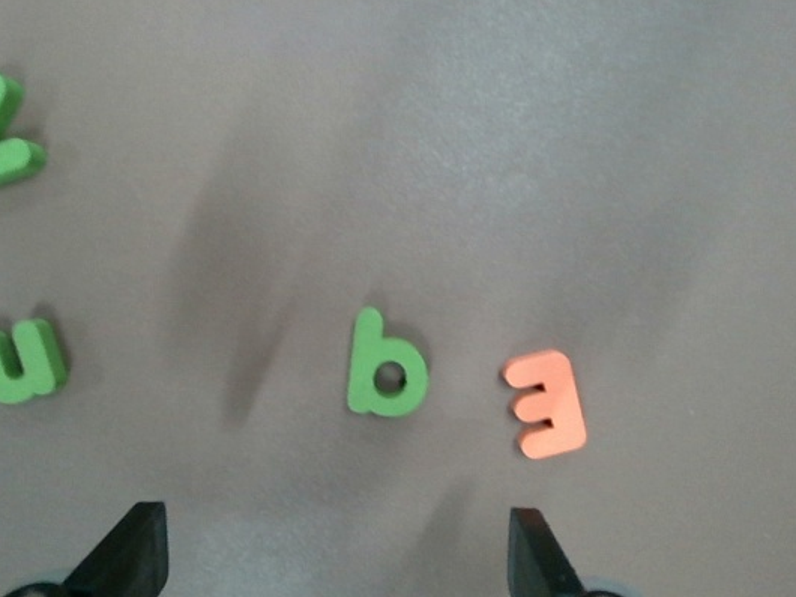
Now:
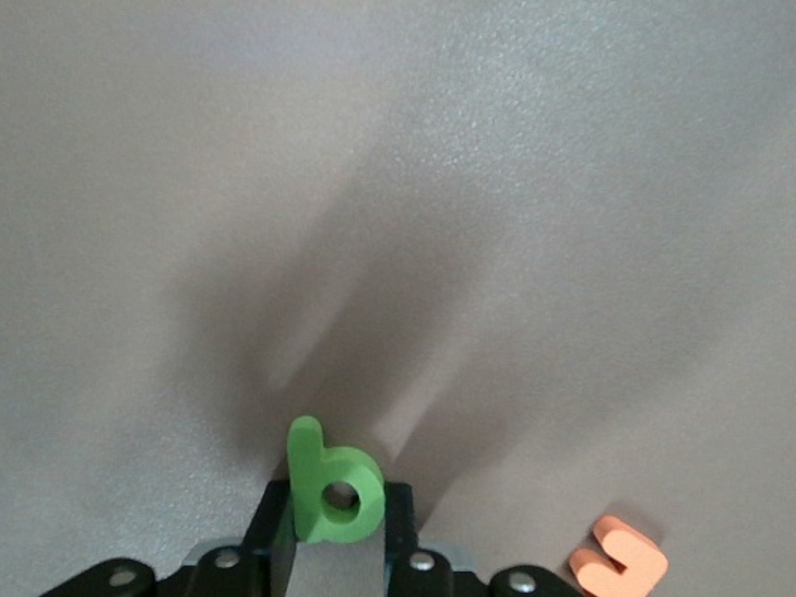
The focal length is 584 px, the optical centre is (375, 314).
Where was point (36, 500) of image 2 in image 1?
[161, 414]
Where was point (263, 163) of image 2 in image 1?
[307, 106]
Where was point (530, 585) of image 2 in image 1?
on the gripper
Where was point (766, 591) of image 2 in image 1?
[786, 400]
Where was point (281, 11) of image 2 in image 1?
out of view
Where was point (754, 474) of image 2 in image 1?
[752, 297]
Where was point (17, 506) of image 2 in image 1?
[146, 422]
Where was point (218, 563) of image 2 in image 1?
on the gripper
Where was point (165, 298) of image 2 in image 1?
[245, 227]
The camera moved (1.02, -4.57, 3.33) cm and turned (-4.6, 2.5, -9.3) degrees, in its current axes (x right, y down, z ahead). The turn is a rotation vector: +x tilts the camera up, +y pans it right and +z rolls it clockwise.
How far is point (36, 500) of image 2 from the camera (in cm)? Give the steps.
Same point in image 1: (161, 414)
Lens distortion: small
Without the rotation = (161, 414) rotated by (4.6, -2.5, 9.3) degrees = (124, 330)
Shift in y = 330 − 500 = -170 px
Pixels from centre = 330 − 314 = 16 px
Depth = (focal length × move down − pixels from centre × move ahead) / shift = (584 × (-4.57) − 16 × 3.33) / (-170) = (-2668.88 − 53.28) / (-170) = -2722.16 / (-170) = 16.0 cm
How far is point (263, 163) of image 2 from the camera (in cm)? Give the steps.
Same point in image 1: (307, 106)
Lens distortion: small
Without the rotation = (307, 106) rotated by (4.6, -2.5, 9.3) degrees = (318, 40)
Shift in y = 40 − 163 = -123 px
Pixels from centre = 40 − 314 = -274 px
Depth = (focal length × move down − pixels from centre × move ahead) / shift = (584 × (-4.57) − (-274) × 3.33) / (-123) = (-2668.88 − (-912.42)) / (-123) = -1756.46 / (-123) = 14.3 cm
